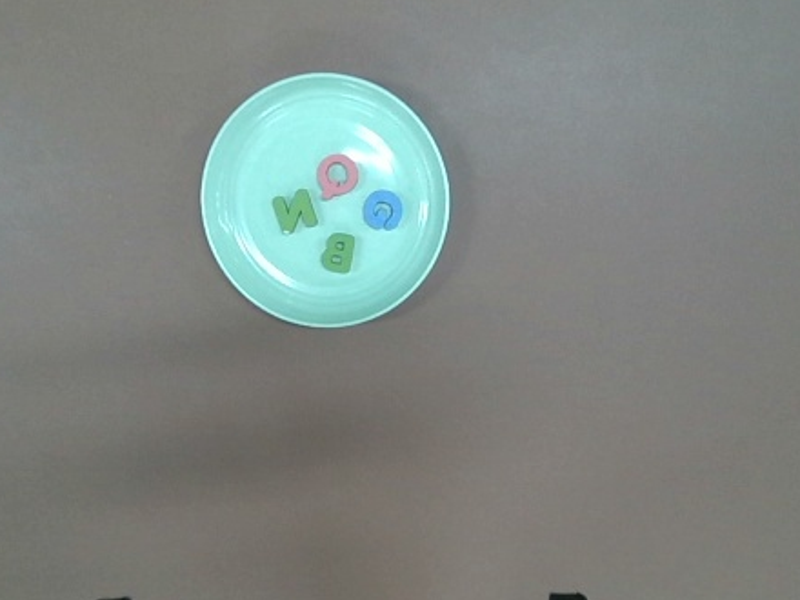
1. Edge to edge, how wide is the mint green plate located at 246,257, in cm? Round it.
Something like 20 cm.
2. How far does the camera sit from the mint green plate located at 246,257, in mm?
Its depth is about 585 mm.
